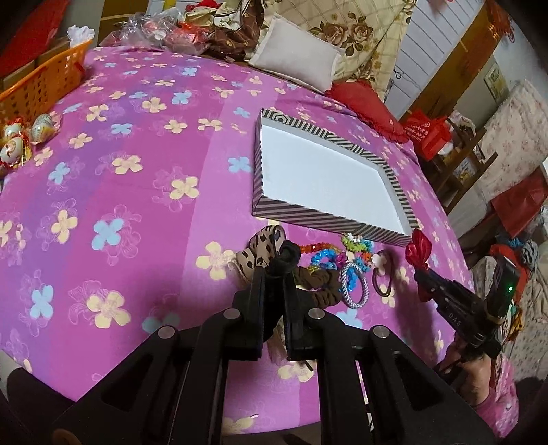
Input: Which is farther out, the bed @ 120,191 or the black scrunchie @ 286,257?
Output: That's the bed.
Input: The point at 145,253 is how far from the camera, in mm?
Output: Its depth is about 177 mm.
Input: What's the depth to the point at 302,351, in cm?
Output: Approximately 6 cm.
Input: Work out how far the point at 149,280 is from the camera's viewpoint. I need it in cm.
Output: I'd estimate 17 cm.
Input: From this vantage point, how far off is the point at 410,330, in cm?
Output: Maybe 25 cm.
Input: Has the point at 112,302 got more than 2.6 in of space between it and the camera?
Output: Yes.
